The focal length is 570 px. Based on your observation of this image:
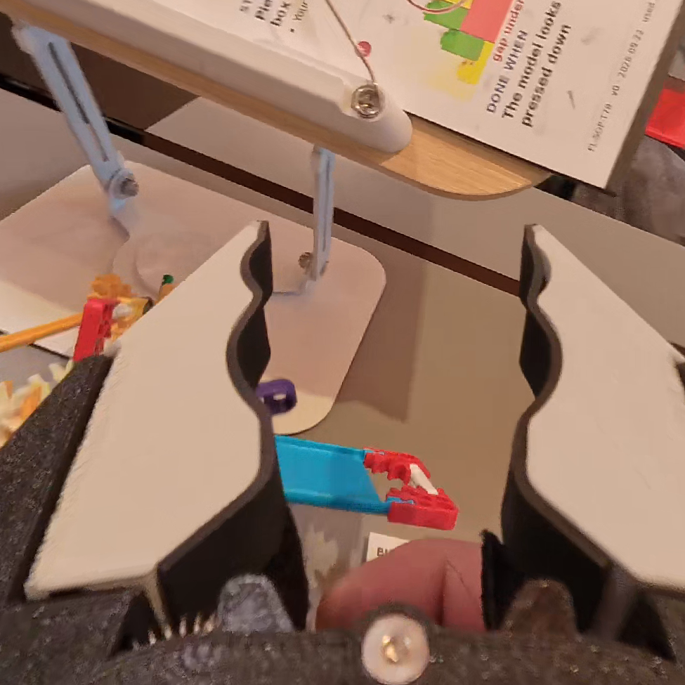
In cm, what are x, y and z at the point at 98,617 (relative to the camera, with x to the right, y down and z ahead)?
(-2.4, 2.7, 6.3)

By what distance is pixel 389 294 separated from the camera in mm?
388

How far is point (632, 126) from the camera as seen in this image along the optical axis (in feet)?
0.62

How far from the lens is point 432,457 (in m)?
0.31

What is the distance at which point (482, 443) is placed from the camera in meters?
0.32

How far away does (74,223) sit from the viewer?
0.37 meters

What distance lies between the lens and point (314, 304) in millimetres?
364

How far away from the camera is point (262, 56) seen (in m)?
0.19

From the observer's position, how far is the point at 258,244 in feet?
0.41

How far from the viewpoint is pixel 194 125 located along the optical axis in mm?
478
